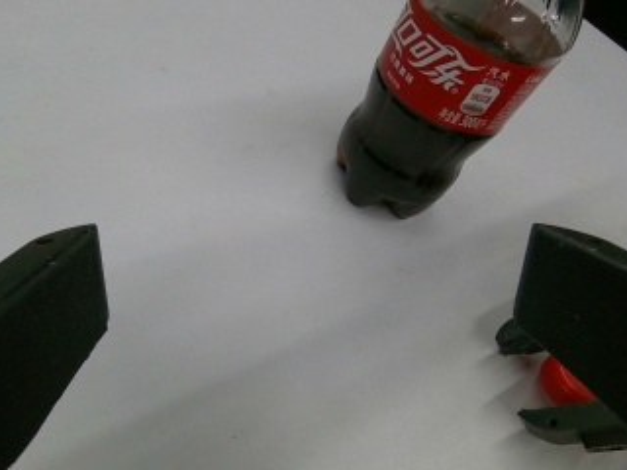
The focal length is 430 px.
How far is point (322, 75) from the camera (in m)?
0.275
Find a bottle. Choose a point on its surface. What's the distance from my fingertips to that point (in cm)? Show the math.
Where the fingertips would meet: at (320, 242), depth ≈ 11.2 cm
Bottle: at (471, 53), depth ≈ 14.8 cm
Forward = object depth - fingertip depth = 14.8 - 11.2 = 3.6 cm
Right of the fingertips ≈ 5.6 cm
Down from the fingertips ≈ -6.6 cm
Straight-line distance = sqrt(forward^2 + right^2 + down^2) = sqrt(3.6^2 + 5.6^2 + (-6.6)^2) = 9.4 cm
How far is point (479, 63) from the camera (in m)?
0.149
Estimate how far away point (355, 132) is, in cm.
20.3
